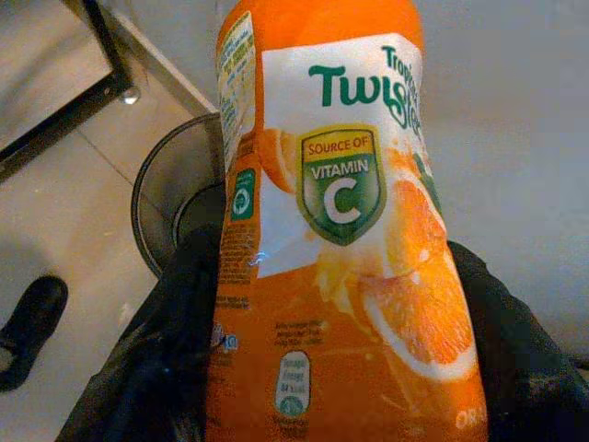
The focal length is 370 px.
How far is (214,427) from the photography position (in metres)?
0.062

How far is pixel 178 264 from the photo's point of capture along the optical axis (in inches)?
2.82

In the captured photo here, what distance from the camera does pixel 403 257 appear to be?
0.063m

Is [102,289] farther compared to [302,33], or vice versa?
[102,289]

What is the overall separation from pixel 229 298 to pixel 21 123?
73.0cm

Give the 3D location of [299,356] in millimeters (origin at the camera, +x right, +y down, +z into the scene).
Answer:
(1, 23, 60)

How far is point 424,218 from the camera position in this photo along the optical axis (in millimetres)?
67

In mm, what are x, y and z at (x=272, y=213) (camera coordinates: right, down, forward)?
(-4, -1, 69)

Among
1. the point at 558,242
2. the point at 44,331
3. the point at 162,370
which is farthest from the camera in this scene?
the point at 44,331

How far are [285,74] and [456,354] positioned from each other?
6.1 centimetres

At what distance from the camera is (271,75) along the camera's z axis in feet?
0.252

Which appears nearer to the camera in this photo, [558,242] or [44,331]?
[558,242]

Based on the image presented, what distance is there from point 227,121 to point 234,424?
0.200 feet

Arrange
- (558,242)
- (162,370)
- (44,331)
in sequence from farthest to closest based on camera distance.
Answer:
(44,331) > (558,242) > (162,370)

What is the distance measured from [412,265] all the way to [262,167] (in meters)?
0.033

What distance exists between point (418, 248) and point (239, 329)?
3.4 centimetres

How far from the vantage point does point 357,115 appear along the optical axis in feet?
0.231

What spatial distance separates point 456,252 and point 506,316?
16 millimetres

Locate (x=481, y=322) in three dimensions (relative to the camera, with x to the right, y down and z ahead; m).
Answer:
(0.034, 0.019, 0.068)

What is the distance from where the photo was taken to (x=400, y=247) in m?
0.064

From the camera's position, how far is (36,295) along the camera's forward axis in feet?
2.013

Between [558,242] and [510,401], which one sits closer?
[510,401]

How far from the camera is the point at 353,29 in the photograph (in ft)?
0.248
